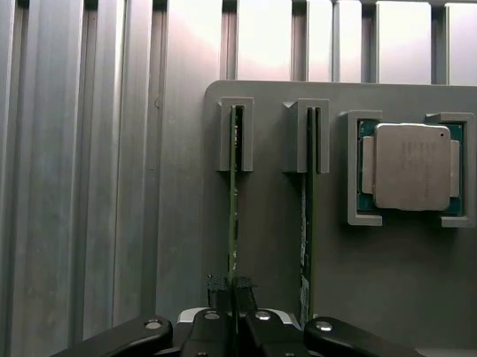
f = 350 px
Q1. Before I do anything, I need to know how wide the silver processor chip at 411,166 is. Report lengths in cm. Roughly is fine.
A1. approx. 4 centimetres

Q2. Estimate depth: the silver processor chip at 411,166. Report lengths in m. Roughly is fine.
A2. approx. 0.17 metres

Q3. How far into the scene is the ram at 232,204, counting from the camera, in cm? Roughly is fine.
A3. approx. 17 centimetres

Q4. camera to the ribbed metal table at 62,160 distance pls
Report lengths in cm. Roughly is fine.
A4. approx. 19 centimetres

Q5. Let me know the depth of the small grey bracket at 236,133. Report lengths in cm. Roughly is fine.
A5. approx. 17 centimetres

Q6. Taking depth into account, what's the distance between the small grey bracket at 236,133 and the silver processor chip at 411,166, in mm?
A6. approx. 89 millimetres

